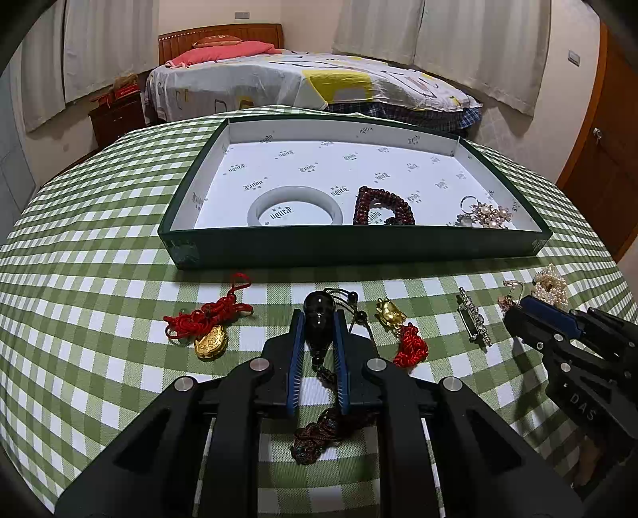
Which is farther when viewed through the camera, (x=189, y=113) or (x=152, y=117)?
(x=152, y=117)

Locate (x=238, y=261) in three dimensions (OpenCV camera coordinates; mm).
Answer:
(-49, 3, 145)

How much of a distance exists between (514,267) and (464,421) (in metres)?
0.19

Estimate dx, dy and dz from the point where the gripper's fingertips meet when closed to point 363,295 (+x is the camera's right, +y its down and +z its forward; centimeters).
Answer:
(2.7, -1.2, 1.5)

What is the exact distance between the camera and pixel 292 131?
10.94 inches

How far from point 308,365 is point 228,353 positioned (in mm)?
42

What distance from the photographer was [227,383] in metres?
0.06

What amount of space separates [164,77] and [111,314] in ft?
5.83

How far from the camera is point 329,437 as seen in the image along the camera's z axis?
3.40 inches

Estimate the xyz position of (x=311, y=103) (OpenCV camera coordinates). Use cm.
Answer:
(-1.7, -33.3, 45.6)

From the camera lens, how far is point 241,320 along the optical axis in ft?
0.42

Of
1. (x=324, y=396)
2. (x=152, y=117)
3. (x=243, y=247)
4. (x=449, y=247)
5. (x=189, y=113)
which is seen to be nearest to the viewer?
(x=324, y=396)

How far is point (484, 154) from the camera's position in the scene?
367 millimetres

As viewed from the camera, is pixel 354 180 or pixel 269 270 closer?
pixel 269 270

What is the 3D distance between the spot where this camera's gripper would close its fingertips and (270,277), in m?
0.04

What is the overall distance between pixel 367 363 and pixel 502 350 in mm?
119

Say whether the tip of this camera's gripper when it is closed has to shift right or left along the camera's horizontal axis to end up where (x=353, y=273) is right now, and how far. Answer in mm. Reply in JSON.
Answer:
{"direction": "right", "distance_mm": 22}

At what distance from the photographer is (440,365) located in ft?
0.38

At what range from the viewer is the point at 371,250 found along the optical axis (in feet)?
0.49

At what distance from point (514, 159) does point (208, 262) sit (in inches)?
72.55

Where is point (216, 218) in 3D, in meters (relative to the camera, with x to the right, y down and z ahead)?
(-0.080, -0.031, 0.180)

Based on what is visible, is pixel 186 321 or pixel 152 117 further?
pixel 152 117

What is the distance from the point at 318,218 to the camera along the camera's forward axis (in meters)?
0.19

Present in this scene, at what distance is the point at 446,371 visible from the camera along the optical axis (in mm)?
114

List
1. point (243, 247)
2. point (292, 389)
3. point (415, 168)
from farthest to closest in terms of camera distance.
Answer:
point (415, 168)
point (243, 247)
point (292, 389)

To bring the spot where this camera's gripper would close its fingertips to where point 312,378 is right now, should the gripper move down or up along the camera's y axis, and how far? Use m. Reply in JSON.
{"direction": "down", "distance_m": 0.025}

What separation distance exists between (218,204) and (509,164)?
54.2cm
